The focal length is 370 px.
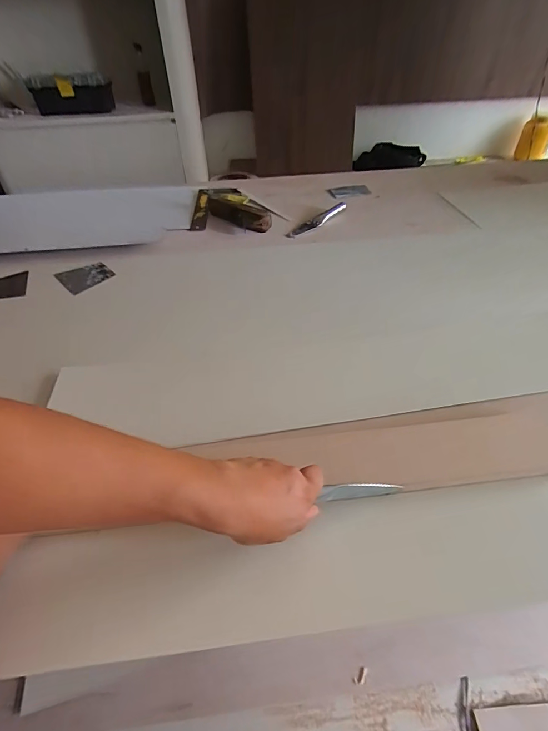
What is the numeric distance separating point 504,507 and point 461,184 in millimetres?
1023

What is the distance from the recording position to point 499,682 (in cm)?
88.6

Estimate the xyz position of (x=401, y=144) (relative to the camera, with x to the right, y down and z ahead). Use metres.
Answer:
(0.719, -1.241, 2.110)

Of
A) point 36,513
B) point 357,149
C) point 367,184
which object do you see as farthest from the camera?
point 357,149

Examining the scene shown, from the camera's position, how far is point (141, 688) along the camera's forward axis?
0.896 meters

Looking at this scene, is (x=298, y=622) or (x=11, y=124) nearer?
(x=298, y=622)

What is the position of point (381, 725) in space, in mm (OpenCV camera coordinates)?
(242, 811, 844)

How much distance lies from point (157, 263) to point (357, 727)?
114.0cm

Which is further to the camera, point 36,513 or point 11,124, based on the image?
point 11,124

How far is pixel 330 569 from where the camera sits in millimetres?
391

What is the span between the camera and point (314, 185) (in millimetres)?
1123

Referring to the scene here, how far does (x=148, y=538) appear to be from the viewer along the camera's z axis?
40.3cm

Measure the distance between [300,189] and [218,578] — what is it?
104.6 cm

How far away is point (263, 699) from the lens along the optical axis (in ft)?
2.866

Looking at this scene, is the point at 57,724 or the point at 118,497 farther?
the point at 57,724

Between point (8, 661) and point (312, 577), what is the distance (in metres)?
0.277

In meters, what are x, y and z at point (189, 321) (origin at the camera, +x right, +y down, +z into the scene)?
(-0.195, -0.101, 0.869)

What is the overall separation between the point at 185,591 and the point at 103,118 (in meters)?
1.881

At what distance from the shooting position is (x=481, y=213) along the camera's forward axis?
0.959m

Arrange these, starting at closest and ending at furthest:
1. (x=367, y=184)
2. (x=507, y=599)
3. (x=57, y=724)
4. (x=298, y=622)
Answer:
(x=298, y=622)
(x=507, y=599)
(x=57, y=724)
(x=367, y=184)

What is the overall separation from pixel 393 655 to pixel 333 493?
2.635ft

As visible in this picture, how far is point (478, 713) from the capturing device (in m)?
0.853

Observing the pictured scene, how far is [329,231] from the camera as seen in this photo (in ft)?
3.010
